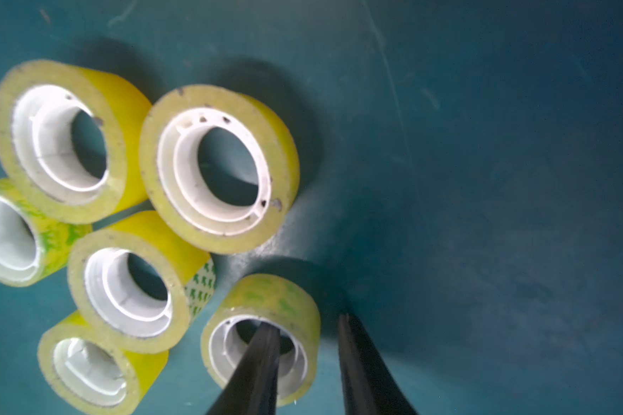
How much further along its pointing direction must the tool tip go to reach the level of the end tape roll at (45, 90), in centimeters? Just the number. 1.8
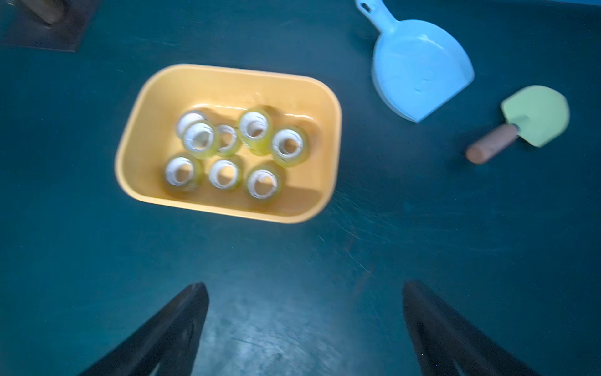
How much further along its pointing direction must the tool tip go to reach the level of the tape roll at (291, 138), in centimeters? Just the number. 22.2
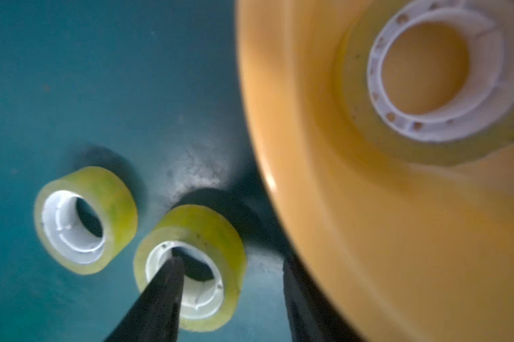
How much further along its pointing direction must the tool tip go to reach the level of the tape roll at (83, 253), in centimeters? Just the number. 1.6
